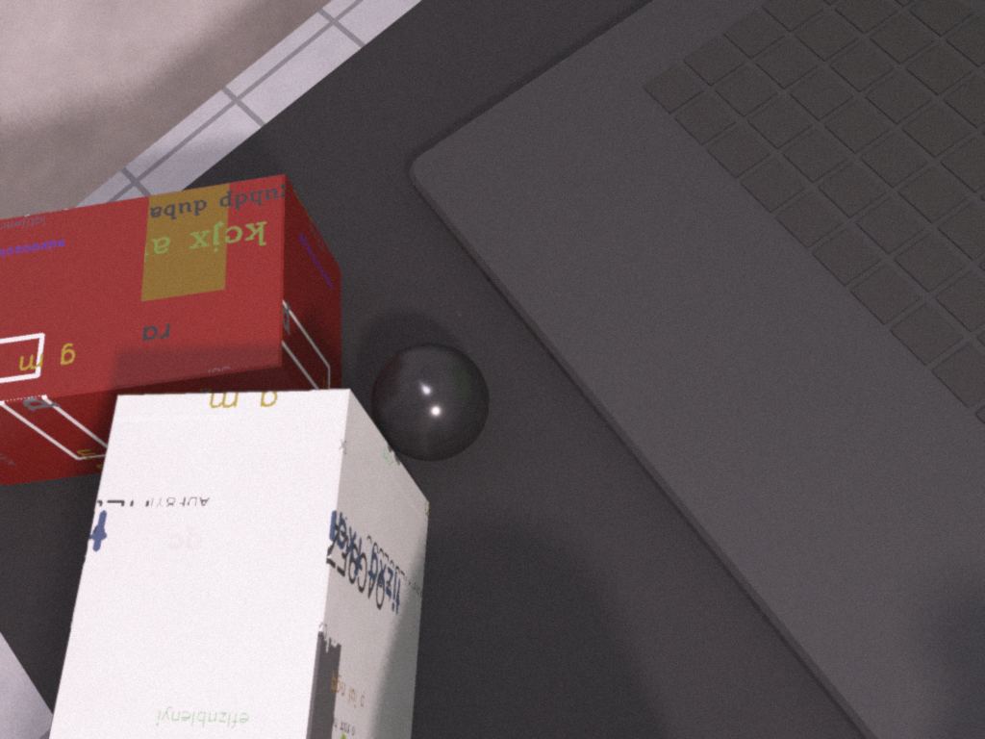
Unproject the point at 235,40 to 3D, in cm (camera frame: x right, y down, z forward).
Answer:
(-17.5, -22.3, 78.7)

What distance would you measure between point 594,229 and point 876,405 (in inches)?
4.55

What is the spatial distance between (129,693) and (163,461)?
0.198ft

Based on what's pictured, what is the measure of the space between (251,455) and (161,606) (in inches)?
1.74

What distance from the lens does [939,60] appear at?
0.421 meters

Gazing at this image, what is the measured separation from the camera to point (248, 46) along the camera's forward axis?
0.798 metres

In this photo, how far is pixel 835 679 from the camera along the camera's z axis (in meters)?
0.338

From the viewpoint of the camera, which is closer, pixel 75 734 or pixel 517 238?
pixel 75 734

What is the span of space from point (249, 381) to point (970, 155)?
0.257 meters

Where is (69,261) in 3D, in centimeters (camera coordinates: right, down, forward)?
(-14.0, -3.6, 38.4)

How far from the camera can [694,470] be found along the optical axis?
0.372m

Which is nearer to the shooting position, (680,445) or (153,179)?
(680,445)

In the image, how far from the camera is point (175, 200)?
387mm

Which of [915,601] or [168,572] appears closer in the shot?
[168,572]

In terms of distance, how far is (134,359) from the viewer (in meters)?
0.363

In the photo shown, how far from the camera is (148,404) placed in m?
0.317

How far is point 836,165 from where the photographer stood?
1.344 feet
